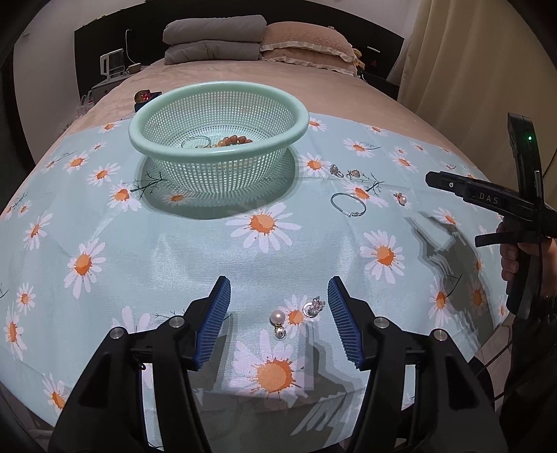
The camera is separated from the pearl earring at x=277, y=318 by 6.2 in.
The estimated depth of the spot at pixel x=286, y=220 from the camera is 8.4 in.
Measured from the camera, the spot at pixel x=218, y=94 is 10.9 in away.
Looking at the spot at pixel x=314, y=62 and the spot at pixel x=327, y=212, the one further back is the spot at pixel x=314, y=62.
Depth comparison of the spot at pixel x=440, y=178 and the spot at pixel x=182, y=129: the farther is the spot at pixel x=182, y=129.
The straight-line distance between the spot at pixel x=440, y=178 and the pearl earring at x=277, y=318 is 9.0 in.
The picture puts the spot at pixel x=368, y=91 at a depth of 33.5 in.
